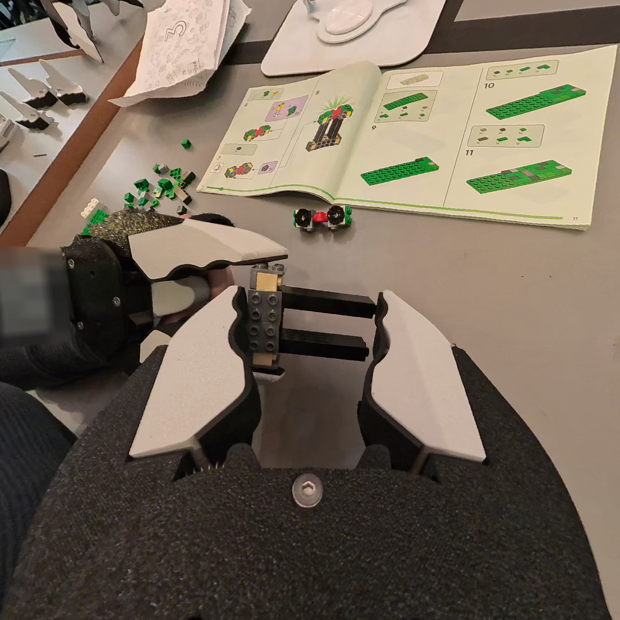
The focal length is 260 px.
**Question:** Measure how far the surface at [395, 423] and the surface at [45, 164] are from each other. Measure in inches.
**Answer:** 25.5 inches

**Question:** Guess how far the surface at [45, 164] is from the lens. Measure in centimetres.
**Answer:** 43.6 centimetres

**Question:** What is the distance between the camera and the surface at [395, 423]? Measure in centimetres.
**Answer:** 6.5 centimetres

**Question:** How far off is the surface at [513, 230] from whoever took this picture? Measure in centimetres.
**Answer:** 20.3 centimetres

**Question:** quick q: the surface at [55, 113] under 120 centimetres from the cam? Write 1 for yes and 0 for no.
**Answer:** 1

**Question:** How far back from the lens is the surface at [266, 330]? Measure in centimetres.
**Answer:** 12.9 centimetres

